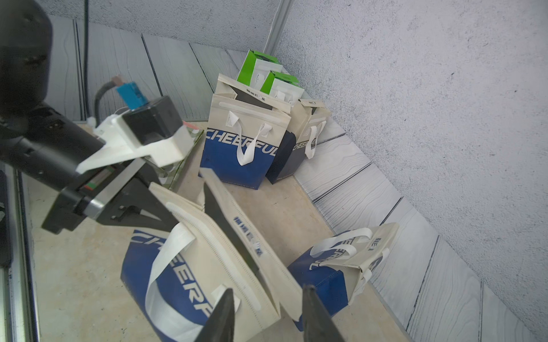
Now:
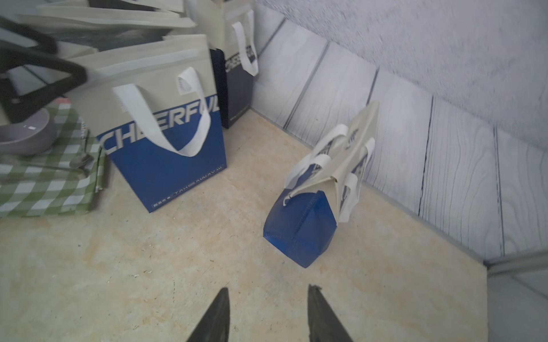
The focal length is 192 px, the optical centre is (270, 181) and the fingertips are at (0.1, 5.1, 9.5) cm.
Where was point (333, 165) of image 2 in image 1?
[359, 258]
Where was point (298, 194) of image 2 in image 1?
[324, 266]
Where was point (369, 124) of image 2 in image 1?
[389, 239]
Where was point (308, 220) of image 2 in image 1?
[321, 289]
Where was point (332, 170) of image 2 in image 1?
[359, 261]
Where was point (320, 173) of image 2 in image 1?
[347, 259]
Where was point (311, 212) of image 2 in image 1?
[326, 284]
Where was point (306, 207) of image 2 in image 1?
[325, 278]
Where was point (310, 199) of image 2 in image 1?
[330, 274]
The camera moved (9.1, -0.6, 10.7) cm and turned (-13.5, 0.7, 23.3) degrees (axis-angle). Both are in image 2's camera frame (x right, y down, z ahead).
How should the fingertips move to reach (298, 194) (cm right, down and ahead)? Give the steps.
In image 1: (324, 266)
Lens distortion: small
With the camera's turn undone = (324, 266) rotated by (13.5, -0.7, -23.3) degrees = (337, 192)
Shift in x = 337 - 298 = 39 px
Pixels from centre = 337 - 270 = 67 px
Depth = (focal length * move right - pixels from centre * move ahead) / shift = (192 * 9.1 - 67 * 10.7) / 39 = (1747.2 - 716.9) / 39 = 1030.3 / 39 = 26.4 cm
Right of the camera = (x - centre x) * depth / focal length = (298 - 270) * 26.4 / 192 = 3.8 cm
Down from the camera = (y - centre y) * depth / focal length = (194 - 181) * 26.4 / 192 = 1.8 cm
From the fingertips = (right, down, depth) - fingertips = (3.8, 1.8, 26.4) - (0.1, 5.1, 9.5) = (3.7, -3.3, 16.9) cm
If I closed now, would that point be between the fingertips? no
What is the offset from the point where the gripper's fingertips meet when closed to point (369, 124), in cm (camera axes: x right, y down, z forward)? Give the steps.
In image 1: (389, 239)
Lens distortion: small, but non-square pixels can throw off triangulation
Estimated depth: about 27.0 cm
Right of the camera: about 14.0 cm
Down from the camera: about -7.5 cm
From the fingertips = (right, down, depth) - fingertips = (14.0, -7.5, 27.0) - (0.1, 5.1, 9.5) = (13.9, -12.6, 17.5) cm
If I closed now, would that point be between the fingertips? no
